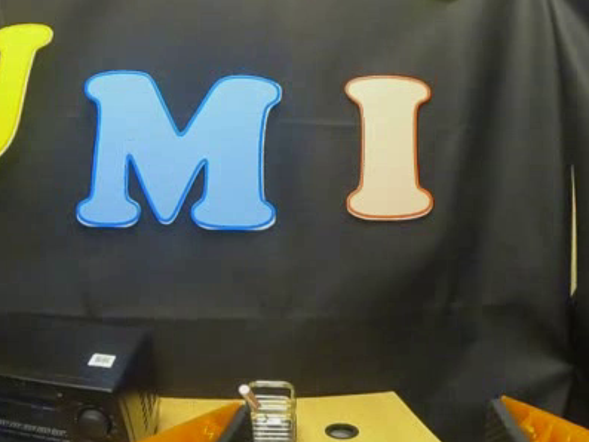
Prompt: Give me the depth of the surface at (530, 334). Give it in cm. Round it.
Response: ~86 cm

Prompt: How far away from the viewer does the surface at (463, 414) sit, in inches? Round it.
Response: ~34 in

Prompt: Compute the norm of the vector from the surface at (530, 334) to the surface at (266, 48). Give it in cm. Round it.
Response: ~82 cm

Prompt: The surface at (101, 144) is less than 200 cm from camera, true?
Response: yes

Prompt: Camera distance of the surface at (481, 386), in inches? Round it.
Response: ~34 in

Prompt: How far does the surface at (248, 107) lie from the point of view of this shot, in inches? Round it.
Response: ~32 in

